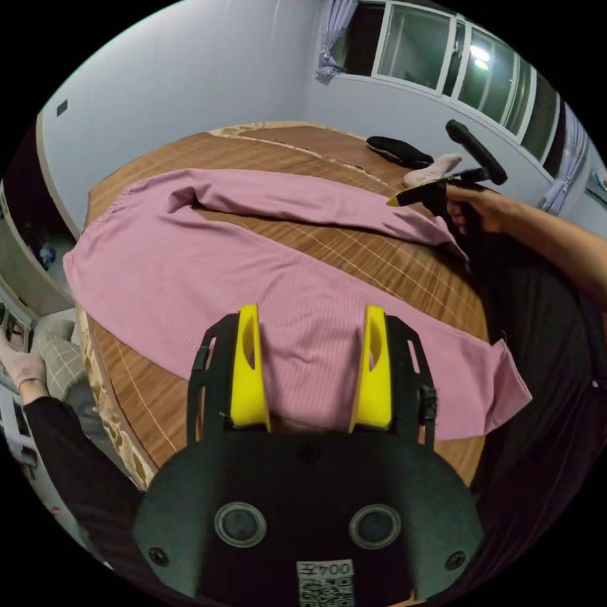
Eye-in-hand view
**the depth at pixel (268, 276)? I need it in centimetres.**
roughly 27.3 centimetres

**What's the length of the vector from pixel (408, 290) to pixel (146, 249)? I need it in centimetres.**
roughly 49.8 centimetres

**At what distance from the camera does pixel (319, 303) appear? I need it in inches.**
roughly 9.9 inches

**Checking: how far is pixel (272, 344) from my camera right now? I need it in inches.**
roughly 8.4 inches

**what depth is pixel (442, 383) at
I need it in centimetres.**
roughly 20.9 centimetres

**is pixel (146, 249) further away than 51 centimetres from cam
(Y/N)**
N

